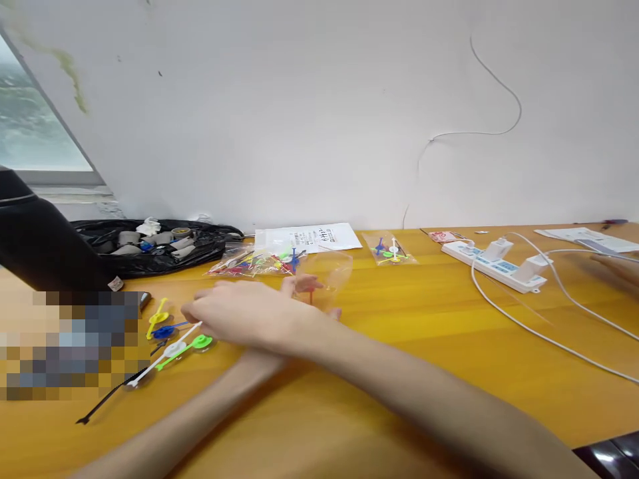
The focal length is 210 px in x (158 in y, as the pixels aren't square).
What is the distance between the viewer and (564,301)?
14.01 inches

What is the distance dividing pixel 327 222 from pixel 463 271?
0.42m

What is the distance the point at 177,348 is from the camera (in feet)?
0.98

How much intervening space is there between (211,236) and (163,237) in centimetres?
12.3

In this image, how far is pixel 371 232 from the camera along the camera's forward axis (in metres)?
0.59

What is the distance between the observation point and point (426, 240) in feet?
1.98

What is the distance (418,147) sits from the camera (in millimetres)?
519

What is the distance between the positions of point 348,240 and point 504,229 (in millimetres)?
591

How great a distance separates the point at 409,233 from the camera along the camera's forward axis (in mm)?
654

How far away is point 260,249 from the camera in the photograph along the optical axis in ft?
1.75

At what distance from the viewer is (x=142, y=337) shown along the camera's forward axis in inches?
12.49

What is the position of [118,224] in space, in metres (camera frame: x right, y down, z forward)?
(-0.481, -0.048, 0.571)

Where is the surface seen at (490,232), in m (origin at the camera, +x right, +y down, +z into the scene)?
(0.596, -0.030, 0.666)

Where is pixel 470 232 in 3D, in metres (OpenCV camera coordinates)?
(0.533, -0.035, 0.684)

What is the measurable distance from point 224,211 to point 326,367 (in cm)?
58.3

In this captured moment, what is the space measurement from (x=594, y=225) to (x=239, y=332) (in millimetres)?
1295

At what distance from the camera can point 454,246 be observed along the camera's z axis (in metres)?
0.52
